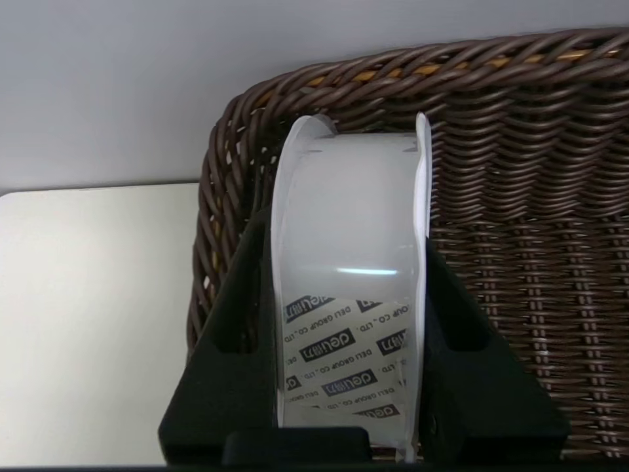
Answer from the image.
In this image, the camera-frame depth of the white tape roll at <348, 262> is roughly 9.1 cm.
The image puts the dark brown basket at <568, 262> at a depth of 20.1 cm.
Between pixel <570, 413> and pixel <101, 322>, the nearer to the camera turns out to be pixel <570, 413>.
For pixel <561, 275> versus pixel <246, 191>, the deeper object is pixel <561, 275>.
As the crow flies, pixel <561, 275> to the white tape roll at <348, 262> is 15.3 cm.
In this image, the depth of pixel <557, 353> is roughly 19.1 cm.
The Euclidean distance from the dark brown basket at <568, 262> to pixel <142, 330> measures 23.2 cm.
